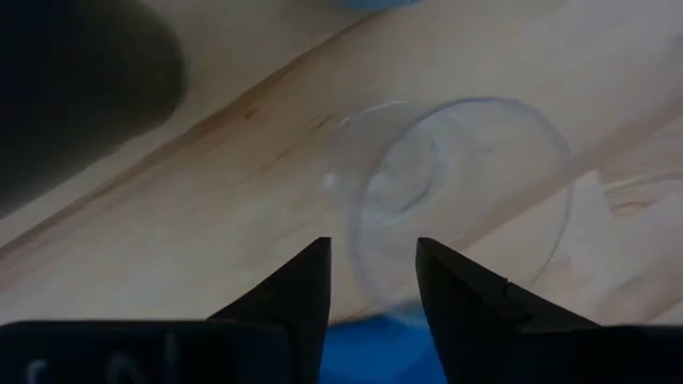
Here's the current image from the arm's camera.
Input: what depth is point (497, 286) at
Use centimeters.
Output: It's 7.1 cm away.
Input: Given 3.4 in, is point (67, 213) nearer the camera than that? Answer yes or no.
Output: no
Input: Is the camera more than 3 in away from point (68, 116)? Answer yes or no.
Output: yes
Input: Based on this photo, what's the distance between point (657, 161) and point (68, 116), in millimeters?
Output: I'd say 332 mm.
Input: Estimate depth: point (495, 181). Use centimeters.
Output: It's roughly 20.3 cm from the lens.
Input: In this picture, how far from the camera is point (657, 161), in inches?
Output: Depth: 8.6 in.
